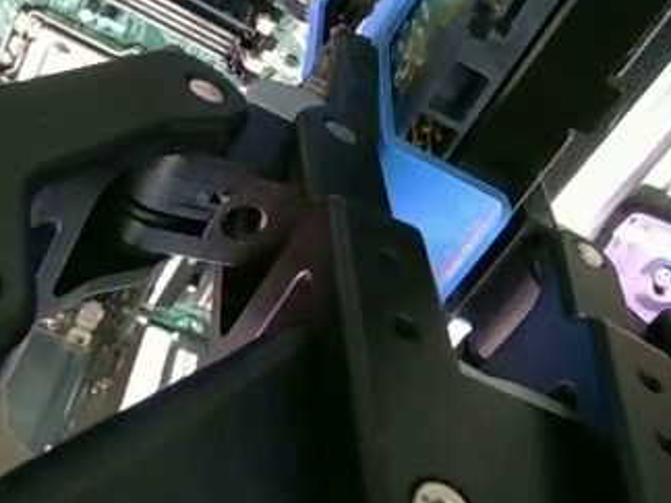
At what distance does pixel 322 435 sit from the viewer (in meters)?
0.078

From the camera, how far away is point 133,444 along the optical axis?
7.0 cm

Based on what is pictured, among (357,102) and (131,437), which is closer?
(131,437)

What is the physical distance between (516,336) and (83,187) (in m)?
0.066

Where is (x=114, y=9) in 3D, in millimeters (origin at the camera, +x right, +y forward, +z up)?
(-105, 385, 116)

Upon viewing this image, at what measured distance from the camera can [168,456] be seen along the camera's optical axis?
0.229 feet

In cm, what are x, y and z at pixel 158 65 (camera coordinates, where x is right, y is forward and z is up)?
(-2.4, 11.0, 2.5)

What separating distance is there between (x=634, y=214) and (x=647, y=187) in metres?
0.019

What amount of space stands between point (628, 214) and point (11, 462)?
1.402 feet

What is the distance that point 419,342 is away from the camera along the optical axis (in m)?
0.085

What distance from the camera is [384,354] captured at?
0.265ft

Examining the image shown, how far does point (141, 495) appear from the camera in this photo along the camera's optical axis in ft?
0.216

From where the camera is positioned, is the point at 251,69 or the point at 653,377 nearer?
the point at 653,377

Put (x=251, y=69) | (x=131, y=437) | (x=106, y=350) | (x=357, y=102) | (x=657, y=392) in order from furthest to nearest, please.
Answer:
(x=106, y=350) > (x=251, y=69) > (x=357, y=102) > (x=657, y=392) > (x=131, y=437)

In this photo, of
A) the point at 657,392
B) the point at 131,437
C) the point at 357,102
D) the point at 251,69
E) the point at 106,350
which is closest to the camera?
the point at 131,437

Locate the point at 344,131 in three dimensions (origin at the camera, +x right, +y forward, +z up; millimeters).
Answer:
(1, 119, 18)

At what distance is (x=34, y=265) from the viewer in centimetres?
7.6

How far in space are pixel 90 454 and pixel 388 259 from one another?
40mm

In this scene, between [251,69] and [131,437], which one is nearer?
[131,437]

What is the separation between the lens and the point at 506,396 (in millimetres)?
94

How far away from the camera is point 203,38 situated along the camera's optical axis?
38.5cm

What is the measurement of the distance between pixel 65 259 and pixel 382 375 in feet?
0.141

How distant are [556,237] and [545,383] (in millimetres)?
31
